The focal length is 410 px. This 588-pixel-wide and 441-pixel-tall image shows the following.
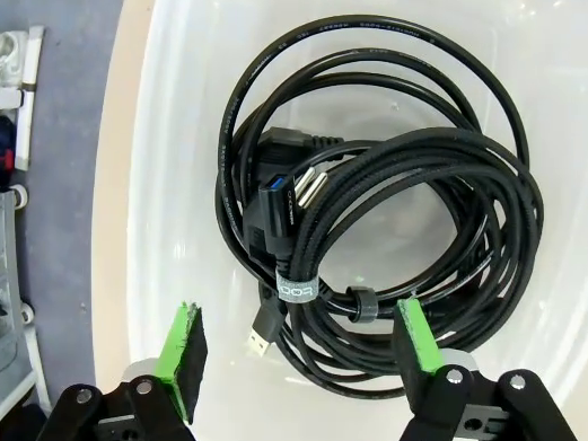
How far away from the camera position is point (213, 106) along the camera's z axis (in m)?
0.218

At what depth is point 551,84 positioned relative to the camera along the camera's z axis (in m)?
0.200

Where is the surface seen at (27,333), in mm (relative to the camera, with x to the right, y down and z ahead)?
(-1100, 470, 1399)

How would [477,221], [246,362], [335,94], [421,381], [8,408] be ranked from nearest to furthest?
1. [421,381]
2. [477,221]
3. [335,94]
4. [246,362]
5. [8,408]

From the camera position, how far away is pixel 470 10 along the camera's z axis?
8.43 inches

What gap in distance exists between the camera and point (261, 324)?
202 millimetres

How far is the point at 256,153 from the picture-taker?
8.25 inches

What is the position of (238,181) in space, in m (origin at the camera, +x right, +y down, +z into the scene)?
(-0.028, -0.020, 0.207)

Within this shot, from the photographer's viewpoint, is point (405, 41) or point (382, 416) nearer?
point (405, 41)

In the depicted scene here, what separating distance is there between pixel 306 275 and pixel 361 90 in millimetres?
127

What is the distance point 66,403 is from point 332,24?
0.183 m

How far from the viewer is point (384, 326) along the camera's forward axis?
270 mm

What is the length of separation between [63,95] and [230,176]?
1283mm

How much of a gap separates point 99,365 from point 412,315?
31.5 centimetres

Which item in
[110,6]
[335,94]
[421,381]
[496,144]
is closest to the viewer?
[421,381]

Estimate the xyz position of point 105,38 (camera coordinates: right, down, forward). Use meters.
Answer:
(-0.601, -0.574, 1.118)

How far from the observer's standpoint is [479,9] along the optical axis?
21.3cm

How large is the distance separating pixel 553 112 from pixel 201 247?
0.758 ft

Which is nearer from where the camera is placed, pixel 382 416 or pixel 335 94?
pixel 335 94

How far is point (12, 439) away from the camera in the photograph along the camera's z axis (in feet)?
3.869

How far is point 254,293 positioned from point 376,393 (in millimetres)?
107

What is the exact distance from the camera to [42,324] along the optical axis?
1.428m
